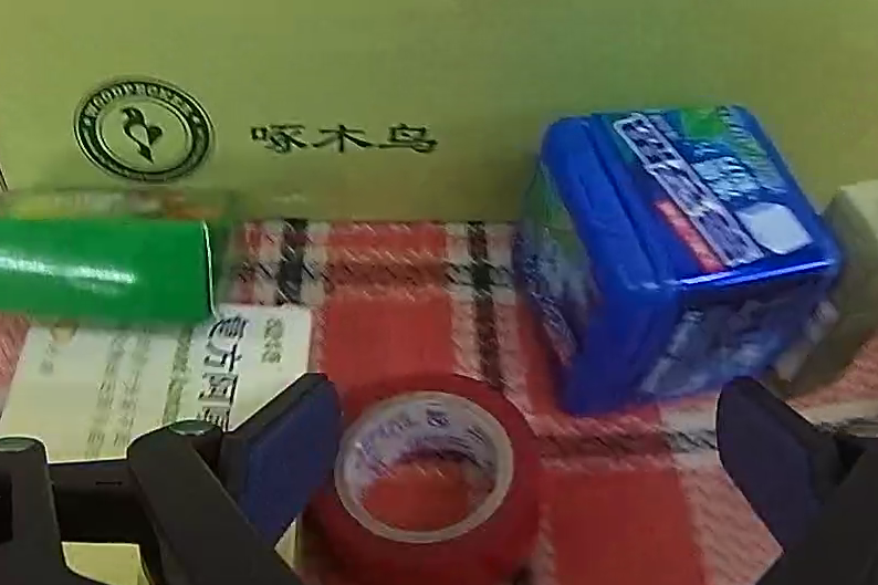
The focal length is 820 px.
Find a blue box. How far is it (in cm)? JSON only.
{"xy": [670, 253], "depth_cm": 16.3}
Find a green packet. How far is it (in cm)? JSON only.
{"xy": [117, 259], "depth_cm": 14.9}
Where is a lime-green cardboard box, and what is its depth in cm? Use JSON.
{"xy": [307, 74], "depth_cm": 18.3}
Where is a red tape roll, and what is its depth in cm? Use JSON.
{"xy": [461, 418], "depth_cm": 16.9}
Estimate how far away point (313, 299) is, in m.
0.202
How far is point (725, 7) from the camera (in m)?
0.185
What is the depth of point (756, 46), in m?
0.195
